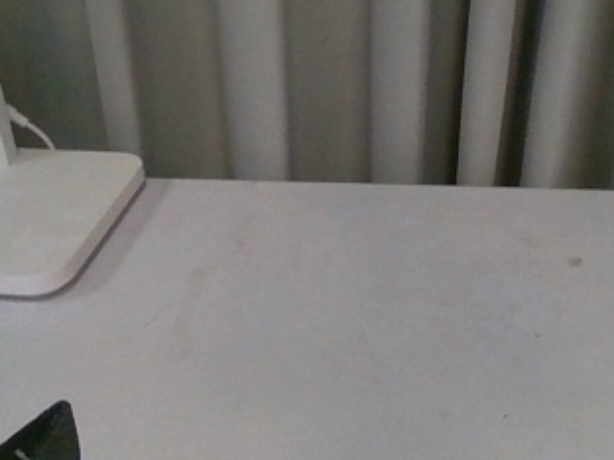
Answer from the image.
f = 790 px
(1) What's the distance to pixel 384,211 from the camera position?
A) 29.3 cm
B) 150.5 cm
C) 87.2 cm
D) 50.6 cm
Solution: D) 50.6 cm
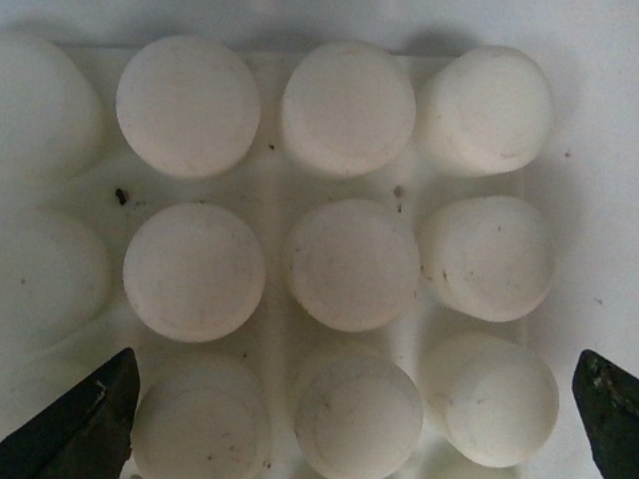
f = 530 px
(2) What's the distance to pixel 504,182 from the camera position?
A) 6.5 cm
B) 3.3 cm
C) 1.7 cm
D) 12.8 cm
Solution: D) 12.8 cm
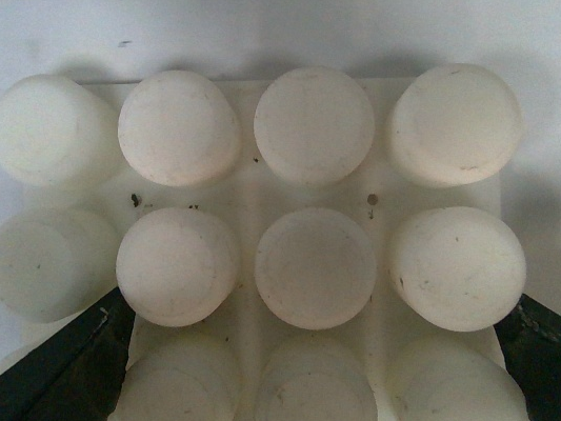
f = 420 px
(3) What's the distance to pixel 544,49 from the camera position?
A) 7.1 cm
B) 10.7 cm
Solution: B) 10.7 cm
